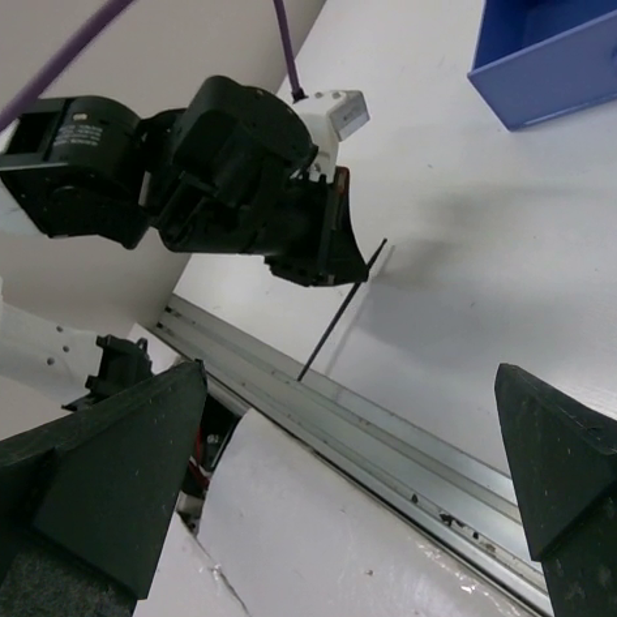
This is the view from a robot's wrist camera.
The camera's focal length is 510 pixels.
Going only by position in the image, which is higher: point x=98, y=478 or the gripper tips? The gripper tips
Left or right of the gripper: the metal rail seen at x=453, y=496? Right
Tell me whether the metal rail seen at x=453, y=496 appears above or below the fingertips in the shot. Below
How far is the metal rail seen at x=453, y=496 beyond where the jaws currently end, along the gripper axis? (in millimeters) 57 mm
